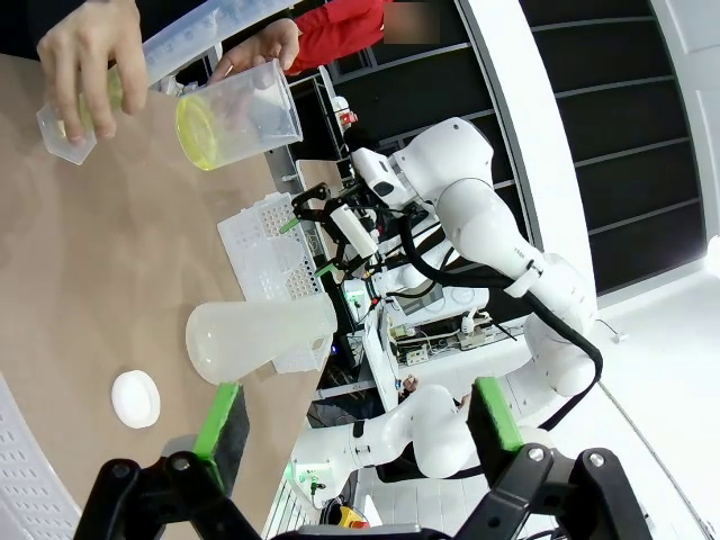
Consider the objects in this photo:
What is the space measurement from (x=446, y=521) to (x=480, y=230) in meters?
2.836

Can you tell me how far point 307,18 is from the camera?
1806 mm

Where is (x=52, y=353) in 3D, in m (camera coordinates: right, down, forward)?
(-0.235, 0.058, 0.247)

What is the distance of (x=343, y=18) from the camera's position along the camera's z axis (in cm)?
181.2

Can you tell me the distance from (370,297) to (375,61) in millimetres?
2994

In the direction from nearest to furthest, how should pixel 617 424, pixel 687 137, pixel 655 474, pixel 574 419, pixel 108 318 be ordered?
pixel 108 318
pixel 655 474
pixel 617 424
pixel 574 419
pixel 687 137

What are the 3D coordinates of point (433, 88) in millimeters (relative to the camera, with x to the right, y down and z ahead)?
(783, -1962, 3865)

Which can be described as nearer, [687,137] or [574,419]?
[574,419]

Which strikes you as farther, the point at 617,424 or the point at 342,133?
the point at 342,133

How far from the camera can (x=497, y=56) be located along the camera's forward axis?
11.401 ft

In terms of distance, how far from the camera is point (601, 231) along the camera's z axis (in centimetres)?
390.9

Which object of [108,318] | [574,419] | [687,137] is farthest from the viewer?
[687,137]

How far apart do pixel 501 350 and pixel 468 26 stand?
11.775ft

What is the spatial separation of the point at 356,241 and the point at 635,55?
4.649 m

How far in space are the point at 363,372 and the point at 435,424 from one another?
6.132ft

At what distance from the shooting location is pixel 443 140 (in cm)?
54.1

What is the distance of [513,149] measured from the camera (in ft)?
12.532

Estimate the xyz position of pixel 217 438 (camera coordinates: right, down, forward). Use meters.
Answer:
(-0.040, 0.046, 0.107)

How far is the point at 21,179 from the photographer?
9.64 inches

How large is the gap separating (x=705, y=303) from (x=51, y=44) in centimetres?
509.7

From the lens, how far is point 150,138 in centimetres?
46.1

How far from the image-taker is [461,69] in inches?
147.38

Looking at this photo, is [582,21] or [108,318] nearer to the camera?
[108,318]
